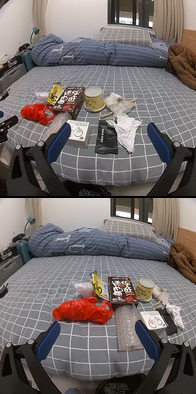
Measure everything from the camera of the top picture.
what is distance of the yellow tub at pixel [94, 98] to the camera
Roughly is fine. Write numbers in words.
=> three hundred twenty-one millimetres
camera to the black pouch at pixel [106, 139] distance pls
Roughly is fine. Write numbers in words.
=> two hundred forty-seven millimetres
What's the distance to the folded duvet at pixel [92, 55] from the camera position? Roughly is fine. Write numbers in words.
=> seven hundred eighty-nine millimetres
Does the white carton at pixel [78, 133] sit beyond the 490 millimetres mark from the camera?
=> nope
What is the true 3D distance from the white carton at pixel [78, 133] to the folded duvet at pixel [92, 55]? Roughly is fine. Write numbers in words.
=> seven hundred thirty-five millimetres
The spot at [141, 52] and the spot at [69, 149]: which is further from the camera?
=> the spot at [141, 52]
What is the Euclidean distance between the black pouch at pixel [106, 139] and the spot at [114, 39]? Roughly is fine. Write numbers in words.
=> nine hundred fifty-five millimetres
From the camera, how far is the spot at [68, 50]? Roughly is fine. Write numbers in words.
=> eight hundred twenty-eight millimetres
